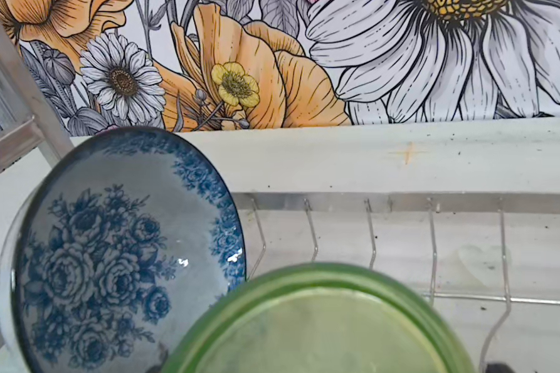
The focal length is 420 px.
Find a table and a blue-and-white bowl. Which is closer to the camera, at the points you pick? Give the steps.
Table: pixel (552, 153), depth ≈ 34.9 cm
Blue-and-white bowl: pixel (123, 271), depth ≈ 21.9 cm
Comparison: 21.9 < 34.9
Closer to the camera: blue-and-white bowl
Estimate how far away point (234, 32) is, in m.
0.473
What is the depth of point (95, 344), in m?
0.196
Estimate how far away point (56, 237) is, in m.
0.191
